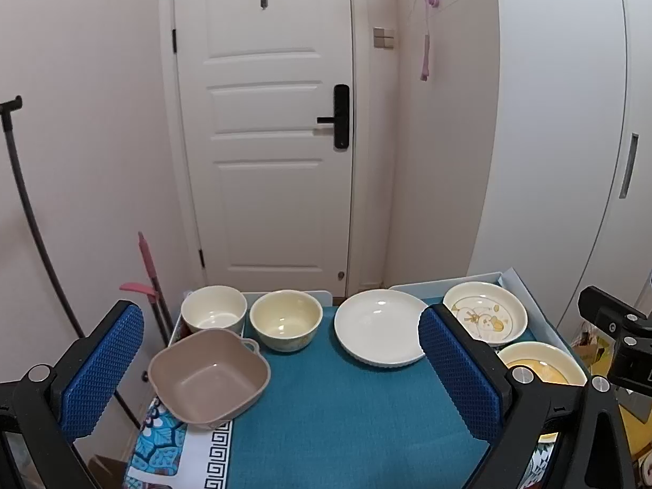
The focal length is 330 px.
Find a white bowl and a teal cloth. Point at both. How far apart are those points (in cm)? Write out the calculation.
White bowl: pixel (286, 318), depth ≈ 53.9 cm
Teal cloth: pixel (345, 451), depth ≈ 32.4 cm
Offset in the image plane ≈ 13.6 cm
Depth offset = 53.9 - 32.4 = 21.5 cm
Straight-line distance = sqrt(offset in the image plane^2 + depth offset^2) = sqrt(13.6^2 + 21.5^2) = 25.4 cm
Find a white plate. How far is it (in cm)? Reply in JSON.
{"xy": [375, 323], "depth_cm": 51.6}
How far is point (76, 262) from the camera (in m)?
0.658
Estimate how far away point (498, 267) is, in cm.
63.5
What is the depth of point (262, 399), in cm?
41.3
